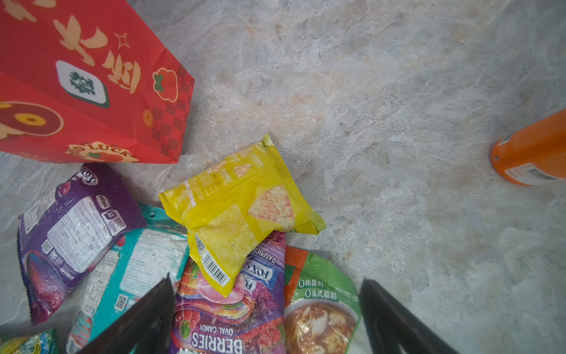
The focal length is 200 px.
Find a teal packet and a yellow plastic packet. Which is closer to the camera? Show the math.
Teal packet: at (148, 253), depth ≈ 20.7 cm
Yellow plastic packet: at (242, 199), depth ≈ 18.2 cm
Comparison: 18.2 < 20.7
Answer: yellow plastic packet
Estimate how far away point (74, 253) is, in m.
0.218
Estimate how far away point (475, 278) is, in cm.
19.3
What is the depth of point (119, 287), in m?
0.202
